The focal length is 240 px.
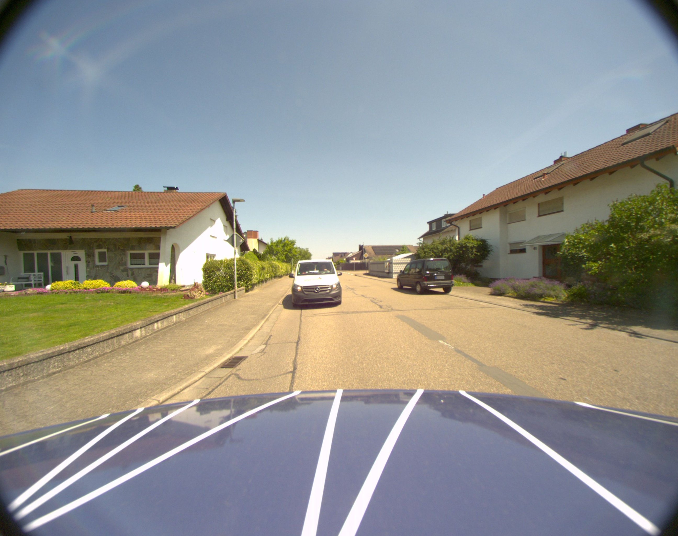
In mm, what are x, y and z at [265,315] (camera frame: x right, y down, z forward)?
(-2586, 1552, 8218)

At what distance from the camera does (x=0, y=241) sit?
12249mm

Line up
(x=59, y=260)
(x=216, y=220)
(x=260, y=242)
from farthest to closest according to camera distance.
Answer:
1. (x=260, y=242)
2. (x=216, y=220)
3. (x=59, y=260)

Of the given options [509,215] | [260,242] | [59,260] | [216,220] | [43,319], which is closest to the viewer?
[43,319]

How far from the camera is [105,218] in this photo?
13164mm

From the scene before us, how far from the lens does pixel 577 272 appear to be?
918 centimetres

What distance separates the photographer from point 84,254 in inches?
529

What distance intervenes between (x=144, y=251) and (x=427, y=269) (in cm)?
1583

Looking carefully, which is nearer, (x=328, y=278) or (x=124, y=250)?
(x=328, y=278)

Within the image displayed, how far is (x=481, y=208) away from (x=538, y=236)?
477 cm

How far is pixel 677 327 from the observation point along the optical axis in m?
5.41

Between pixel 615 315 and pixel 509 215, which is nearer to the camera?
pixel 615 315

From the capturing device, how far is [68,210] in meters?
14.2

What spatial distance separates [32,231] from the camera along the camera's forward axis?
1125cm

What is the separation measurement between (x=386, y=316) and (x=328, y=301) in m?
2.11

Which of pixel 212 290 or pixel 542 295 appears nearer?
pixel 542 295

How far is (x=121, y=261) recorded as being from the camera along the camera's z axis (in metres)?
13.7

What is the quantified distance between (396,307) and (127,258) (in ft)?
50.6

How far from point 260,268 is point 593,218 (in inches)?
748

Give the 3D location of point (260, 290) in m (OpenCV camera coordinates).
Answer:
(-5.26, 1.34, 15.79)

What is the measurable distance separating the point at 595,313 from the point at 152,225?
60.7ft

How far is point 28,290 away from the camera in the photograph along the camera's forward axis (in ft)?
43.5

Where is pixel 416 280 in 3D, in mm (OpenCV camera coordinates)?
(3887, 513, 12215)
